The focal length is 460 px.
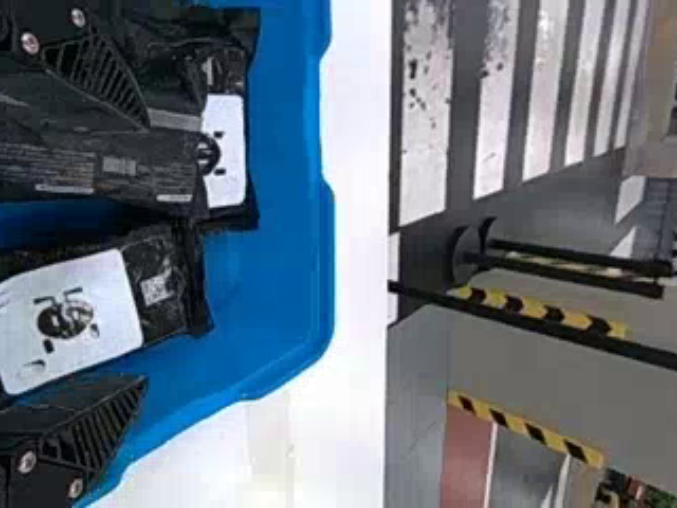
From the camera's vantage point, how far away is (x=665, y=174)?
5819 millimetres

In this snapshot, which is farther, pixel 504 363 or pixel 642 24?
pixel 642 24

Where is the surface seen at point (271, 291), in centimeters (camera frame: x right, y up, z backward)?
(-4.8, -2.6, -32.6)

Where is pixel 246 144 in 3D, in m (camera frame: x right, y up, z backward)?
(-0.058, 0.069, -0.284)

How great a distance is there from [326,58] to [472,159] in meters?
2.20

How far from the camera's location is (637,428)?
210.9 cm

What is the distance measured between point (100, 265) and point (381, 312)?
1.107 feet

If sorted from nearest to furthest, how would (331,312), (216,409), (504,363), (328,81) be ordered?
(216,409) → (331,312) → (328,81) → (504,363)

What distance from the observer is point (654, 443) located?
2.08 meters

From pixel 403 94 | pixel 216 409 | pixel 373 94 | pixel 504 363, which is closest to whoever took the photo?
pixel 216 409

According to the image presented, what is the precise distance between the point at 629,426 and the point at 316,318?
235.8cm

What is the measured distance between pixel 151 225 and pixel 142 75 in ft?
0.25

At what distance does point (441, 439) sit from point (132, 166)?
2919 millimetres

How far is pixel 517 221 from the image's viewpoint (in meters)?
3.14

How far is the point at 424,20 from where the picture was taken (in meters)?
1.84

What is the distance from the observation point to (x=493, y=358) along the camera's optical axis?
8.149 feet

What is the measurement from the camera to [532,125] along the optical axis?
302.6 cm

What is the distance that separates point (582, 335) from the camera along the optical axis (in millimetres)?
1423

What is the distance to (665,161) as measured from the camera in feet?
19.01

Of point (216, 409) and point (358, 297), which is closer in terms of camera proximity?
point (216, 409)

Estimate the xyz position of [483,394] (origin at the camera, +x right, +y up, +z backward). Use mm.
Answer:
(793, -776, -2567)

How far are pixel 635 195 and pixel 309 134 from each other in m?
7.98

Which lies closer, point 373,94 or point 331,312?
point 331,312
